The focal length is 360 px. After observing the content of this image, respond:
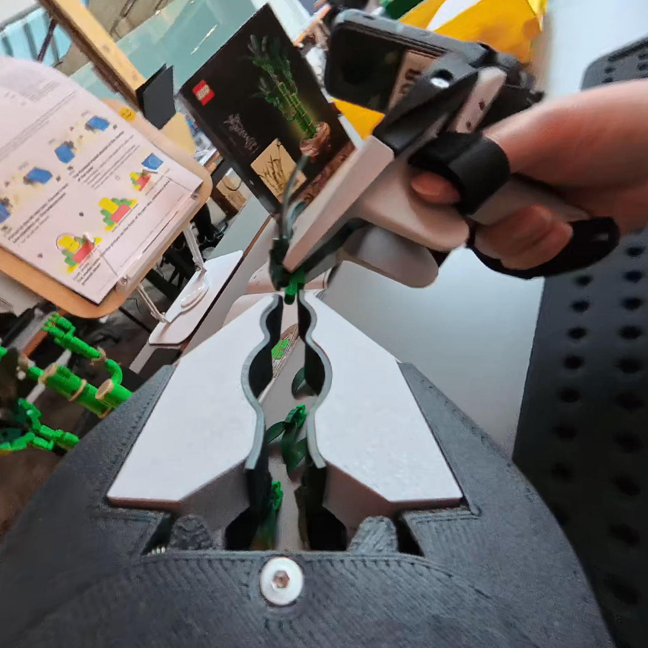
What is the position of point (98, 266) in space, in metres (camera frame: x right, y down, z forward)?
(-0.338, -0.086, 0.512)

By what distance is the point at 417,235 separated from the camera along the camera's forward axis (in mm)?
156

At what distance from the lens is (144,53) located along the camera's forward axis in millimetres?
4284

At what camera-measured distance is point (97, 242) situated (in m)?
0.52

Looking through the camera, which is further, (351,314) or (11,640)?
(351,314)

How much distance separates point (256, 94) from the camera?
56.9 cm

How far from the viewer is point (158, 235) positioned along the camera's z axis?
0.56 metres

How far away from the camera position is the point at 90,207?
528 millimetres

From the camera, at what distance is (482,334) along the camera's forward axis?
0.970 feet

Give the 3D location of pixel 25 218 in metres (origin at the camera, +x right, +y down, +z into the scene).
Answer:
(-0.425, -0.150, 0.480)

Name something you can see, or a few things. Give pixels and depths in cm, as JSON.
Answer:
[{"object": "instruction sheet", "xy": [28, 172], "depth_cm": 49.3}, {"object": "bamboo model", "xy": [56, 387], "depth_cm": 24.4}]

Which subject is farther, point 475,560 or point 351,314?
point 351,314

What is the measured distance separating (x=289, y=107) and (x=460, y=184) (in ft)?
1.80

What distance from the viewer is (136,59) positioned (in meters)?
4.22

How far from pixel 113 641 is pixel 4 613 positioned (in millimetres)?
19

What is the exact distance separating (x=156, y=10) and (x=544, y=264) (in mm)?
6188

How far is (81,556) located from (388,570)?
4.7cm

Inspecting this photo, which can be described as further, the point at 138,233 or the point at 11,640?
the point at 138,233
